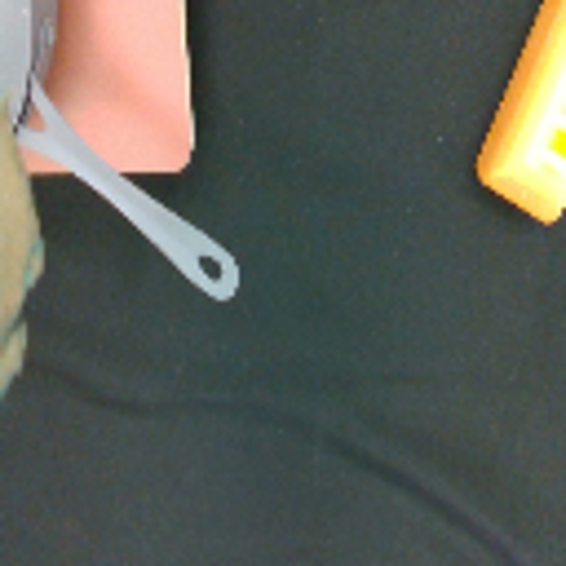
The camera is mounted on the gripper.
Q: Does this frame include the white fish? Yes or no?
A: no
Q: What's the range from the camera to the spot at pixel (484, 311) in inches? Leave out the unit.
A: 13.4
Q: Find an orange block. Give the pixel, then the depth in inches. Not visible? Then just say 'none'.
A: (532, 139), 11.4 in
